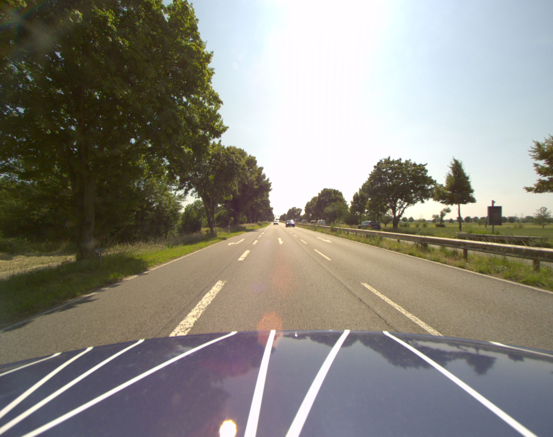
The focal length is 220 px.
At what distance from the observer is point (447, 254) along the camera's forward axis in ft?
28.5

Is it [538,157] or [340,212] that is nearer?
[538,157]

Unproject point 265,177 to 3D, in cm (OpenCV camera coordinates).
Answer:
(-191, -708, 3826)

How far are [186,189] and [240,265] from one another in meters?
15.1

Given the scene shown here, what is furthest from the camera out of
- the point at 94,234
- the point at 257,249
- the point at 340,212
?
the point at 340,212

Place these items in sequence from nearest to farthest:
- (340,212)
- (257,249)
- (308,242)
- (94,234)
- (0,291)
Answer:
1. (0,291)
2. (94,234)
3. (257,249)
4. (308,242)
5. (340,212)

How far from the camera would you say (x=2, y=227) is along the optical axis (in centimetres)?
2106

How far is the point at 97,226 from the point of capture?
355 inches

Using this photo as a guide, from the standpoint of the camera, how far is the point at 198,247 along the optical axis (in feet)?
43.0

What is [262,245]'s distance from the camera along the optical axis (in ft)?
48.6

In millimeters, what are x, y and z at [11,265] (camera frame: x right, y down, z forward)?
(-15715, 2762, 12738)

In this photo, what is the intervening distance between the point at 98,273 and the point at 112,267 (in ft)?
1.87

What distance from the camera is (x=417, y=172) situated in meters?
31.8

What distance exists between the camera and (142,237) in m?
21.9

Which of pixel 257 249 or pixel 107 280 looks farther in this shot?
pixel 257 249

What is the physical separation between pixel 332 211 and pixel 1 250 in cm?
6533

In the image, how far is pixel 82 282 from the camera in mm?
6237

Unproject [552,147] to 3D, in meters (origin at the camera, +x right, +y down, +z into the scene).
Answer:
(21.06, -5.42, 17.09)

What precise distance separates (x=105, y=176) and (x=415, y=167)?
40.5 meters

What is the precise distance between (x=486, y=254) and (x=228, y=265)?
8256 mm

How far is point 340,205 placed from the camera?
69670mm

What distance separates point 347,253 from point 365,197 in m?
30.5

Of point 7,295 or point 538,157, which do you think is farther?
point 538,157
